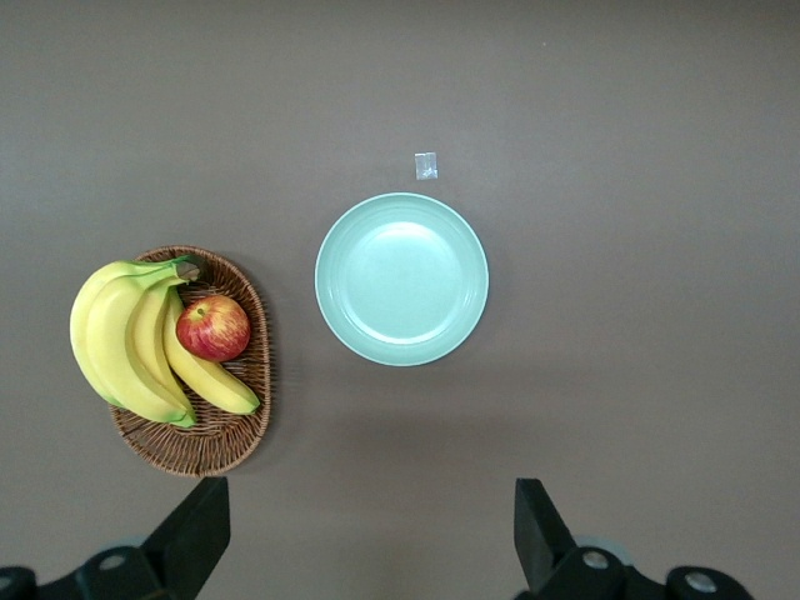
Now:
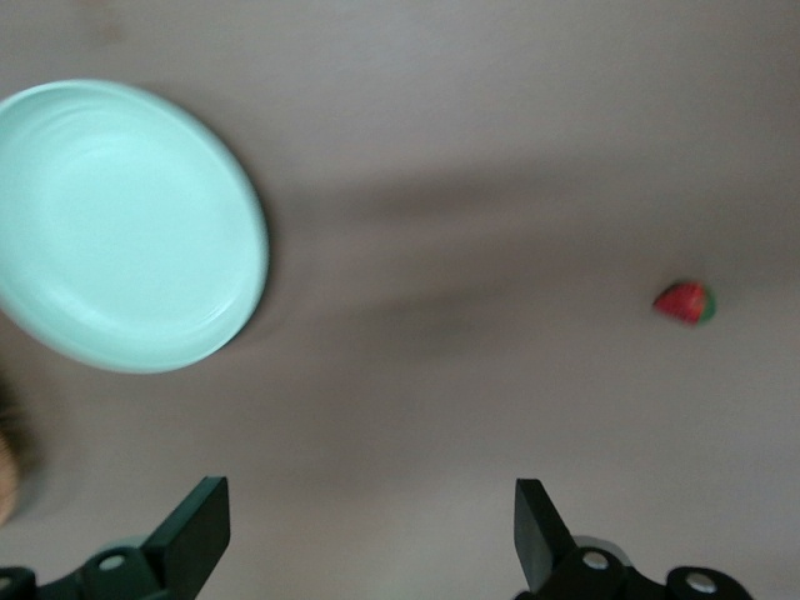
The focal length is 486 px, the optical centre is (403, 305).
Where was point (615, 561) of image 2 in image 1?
on the gripper
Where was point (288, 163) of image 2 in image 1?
[508, 258]
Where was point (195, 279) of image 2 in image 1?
[432, 314]
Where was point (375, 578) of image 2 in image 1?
[479, 579]
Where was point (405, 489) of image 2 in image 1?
hidden
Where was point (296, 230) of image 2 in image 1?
[501, 298]
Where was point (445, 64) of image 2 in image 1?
[611, 224]
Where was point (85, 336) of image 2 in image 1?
[352, 335]
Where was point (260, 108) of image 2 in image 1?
[502, 226]
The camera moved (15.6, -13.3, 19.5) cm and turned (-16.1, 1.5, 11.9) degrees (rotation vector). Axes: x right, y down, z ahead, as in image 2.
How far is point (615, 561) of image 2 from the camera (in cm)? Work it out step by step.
Same point in image 1: it moves with the camera, so can't triangulate
Depth ≈ 10.3 cm
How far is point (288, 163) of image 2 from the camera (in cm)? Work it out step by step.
Same point in image 1: (508, 258)
Lens distortion: small
With the camera's turn undone = (508, 258) rotated by (16.1, -1.5, -11.9) degrees = (475, 92)
Disparity in x = 475 - 288 = 187 px
Pixels from centre = 475 - 403 = 72 px
Depth = (focal length · move right - pixels from centre · move ahead) / disparity = (486 · 15.6 - 72 · 19.5) / 187 = (7581.6 - 1404) / 187 = 6177.6 / 187 = 33.0 cm
